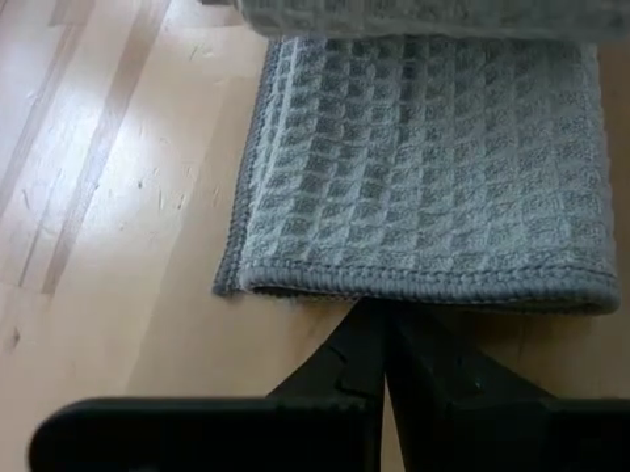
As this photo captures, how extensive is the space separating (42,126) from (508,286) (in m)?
0.156

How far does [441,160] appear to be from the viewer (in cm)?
9.8

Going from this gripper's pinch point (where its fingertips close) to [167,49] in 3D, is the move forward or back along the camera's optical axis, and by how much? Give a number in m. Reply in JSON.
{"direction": "forward", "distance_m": 0.033}

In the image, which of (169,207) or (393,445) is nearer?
(393,445)

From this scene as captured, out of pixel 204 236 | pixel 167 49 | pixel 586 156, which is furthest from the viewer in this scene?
pixel 167 49

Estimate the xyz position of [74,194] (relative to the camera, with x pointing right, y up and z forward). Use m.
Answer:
(-0.074, 0.013, 0.137)

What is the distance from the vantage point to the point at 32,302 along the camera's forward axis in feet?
0.431

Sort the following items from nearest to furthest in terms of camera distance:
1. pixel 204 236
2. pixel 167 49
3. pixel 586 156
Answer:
pixel 586 156 < pixel 204 236 < pixel 167 49

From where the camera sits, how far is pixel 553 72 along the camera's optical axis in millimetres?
96

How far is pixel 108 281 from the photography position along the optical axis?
0.123m

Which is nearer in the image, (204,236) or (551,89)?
(551,89)

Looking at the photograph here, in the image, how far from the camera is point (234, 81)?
0.415 ft

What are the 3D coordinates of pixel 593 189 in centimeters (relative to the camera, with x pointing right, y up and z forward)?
(5.8, 1.0, 8.4)

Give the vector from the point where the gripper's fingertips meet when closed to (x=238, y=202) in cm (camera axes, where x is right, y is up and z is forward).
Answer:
(-4.0, 2.9, 0.6)

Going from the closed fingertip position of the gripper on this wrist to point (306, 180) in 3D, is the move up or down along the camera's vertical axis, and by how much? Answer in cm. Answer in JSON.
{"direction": "up", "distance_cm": 3.3}

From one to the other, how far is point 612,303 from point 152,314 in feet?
0.350

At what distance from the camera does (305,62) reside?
0.372 feet

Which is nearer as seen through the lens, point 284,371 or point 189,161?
point 284,371

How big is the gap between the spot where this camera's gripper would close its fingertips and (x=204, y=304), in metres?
0.048

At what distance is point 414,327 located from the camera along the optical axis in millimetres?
81

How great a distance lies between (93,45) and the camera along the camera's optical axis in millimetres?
155

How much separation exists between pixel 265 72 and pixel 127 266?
0.066m

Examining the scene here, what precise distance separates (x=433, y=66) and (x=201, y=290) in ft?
0.271

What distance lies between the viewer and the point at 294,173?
10.4 cm

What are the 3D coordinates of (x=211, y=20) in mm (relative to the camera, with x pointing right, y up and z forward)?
(-32, 68, 137)

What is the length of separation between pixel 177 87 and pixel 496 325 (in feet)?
0.373
